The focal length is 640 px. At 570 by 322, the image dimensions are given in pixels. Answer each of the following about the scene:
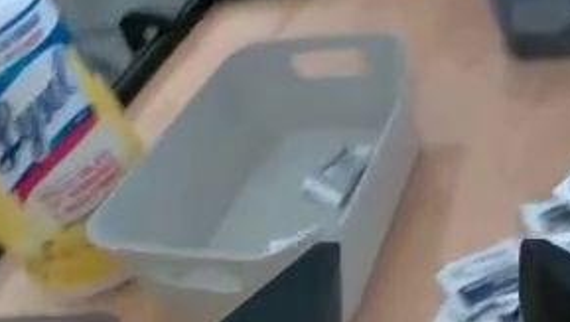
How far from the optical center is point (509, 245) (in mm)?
336

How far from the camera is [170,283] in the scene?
34.0cm

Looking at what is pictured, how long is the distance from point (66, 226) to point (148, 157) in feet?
0.21

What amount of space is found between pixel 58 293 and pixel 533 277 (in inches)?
15.63

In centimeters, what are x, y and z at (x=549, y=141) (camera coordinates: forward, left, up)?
(38.9, -16.8, 1.3)

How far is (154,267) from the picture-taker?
33.1cm

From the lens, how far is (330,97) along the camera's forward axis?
1.492 ft

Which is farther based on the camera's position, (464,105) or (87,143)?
(464,105)

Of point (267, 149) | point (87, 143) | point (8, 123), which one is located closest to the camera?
point (8, 123)

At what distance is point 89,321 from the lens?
0.30 metres

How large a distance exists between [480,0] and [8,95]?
1.287 ft

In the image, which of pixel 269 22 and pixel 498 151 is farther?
pixel 269 22

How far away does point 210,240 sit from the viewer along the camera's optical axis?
1.405ft

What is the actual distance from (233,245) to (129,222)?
0.07m

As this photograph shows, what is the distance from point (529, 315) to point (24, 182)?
1.101ft

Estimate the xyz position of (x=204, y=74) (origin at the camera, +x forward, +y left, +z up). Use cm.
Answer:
(63.7, 7.7, 8.5)

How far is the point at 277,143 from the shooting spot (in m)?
0.49

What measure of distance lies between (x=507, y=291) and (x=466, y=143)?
5.28 inches

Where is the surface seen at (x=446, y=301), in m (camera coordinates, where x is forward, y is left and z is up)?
(0.324, -0.084, -0.073)

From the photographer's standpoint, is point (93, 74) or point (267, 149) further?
point (267, 149)

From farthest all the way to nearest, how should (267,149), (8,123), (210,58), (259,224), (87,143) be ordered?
(210,58)
(267,149)
(259,224)
(87,143)
(8,123)

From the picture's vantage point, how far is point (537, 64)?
45.3 centimetres

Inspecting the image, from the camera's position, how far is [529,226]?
1.105ft
